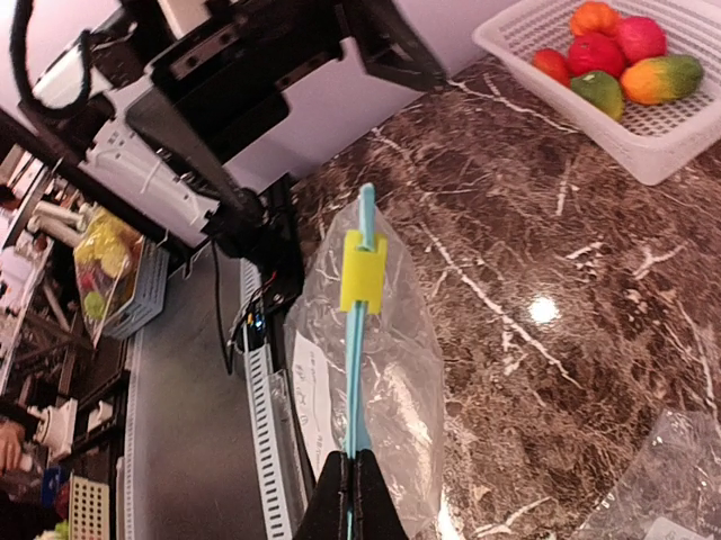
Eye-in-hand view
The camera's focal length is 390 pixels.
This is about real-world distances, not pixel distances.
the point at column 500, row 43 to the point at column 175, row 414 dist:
771 mm
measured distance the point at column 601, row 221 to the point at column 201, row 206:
474 mm
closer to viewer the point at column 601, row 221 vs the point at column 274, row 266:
the point at column 601, row 221
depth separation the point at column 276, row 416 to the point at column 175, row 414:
123 mm
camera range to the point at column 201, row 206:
475 mm
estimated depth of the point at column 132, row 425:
638 mm
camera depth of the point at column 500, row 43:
456 mm
